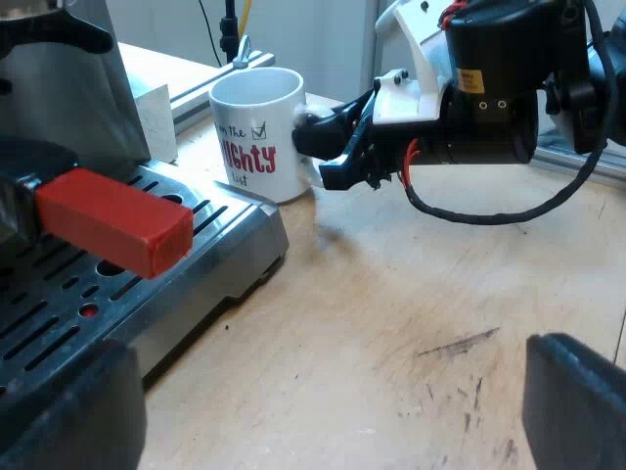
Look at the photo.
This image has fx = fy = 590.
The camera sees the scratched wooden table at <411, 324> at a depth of 0.418 m.
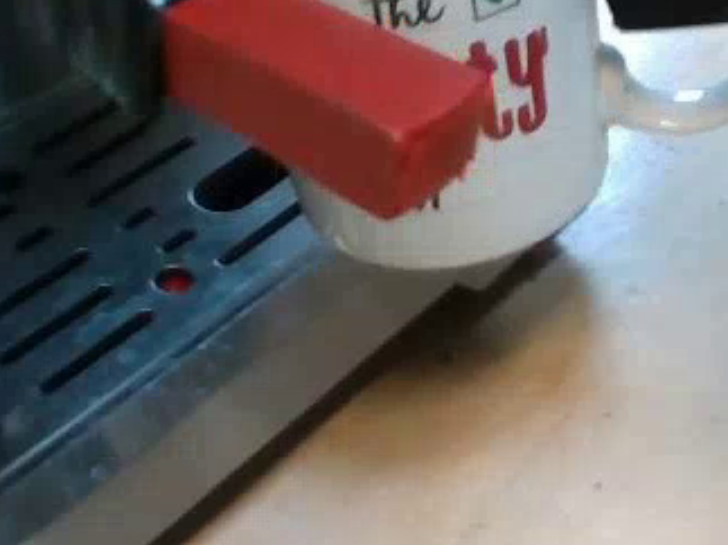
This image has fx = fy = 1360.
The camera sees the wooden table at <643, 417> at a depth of 0.401 m.
